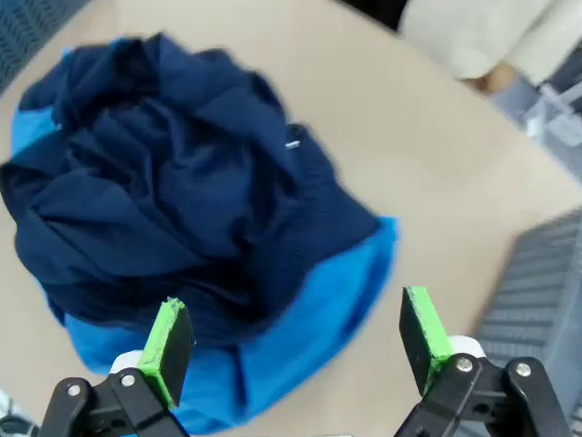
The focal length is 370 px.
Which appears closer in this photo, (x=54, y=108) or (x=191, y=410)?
(x=54, y=108)

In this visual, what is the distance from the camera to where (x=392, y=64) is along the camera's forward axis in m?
0.397

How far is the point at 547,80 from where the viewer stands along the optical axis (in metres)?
1.532

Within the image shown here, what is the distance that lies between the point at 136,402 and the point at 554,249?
0.344m

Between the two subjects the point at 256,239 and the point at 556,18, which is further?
the point at 556,18

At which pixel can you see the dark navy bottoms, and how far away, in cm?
[170, 192], 18.6 cm

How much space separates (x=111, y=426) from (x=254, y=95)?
0.179 metres

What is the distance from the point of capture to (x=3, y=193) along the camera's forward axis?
7.78 inches

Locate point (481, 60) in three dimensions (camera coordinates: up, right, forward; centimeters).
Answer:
(25.7, 30.5, 50.8)

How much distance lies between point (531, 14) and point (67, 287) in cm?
62.7

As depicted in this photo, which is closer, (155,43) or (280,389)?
(155,43)

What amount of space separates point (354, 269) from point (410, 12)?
1.406ft

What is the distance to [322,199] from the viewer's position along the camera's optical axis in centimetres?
21.5

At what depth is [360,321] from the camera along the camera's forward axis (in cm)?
29.5

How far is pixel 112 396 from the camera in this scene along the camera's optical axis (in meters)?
0.090

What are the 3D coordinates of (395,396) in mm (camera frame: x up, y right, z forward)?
(-168, 97, 314)

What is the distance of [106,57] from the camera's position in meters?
0.184

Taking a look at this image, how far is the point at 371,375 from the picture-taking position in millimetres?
317
